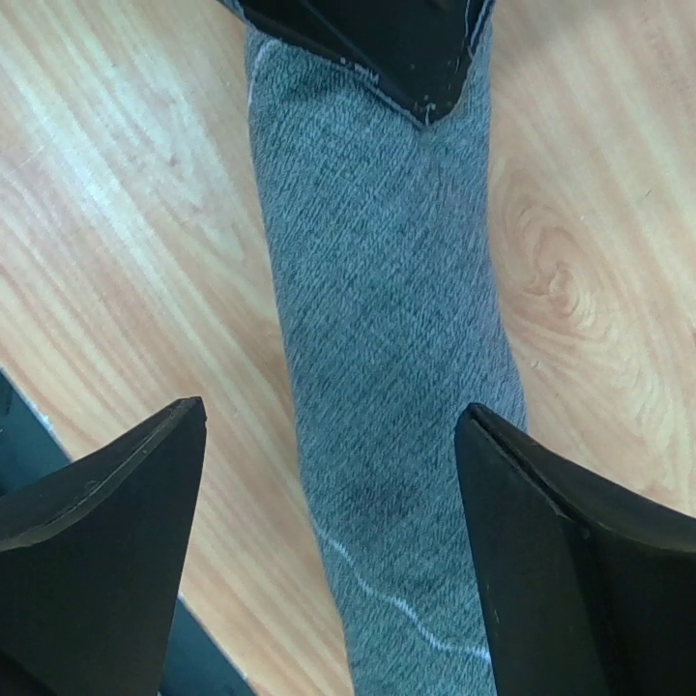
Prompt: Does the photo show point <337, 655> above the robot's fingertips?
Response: no

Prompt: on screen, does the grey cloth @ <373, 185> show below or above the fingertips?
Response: above

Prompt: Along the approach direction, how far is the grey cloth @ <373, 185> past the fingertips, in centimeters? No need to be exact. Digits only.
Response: 5

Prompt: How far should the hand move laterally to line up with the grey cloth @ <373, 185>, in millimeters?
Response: right 11

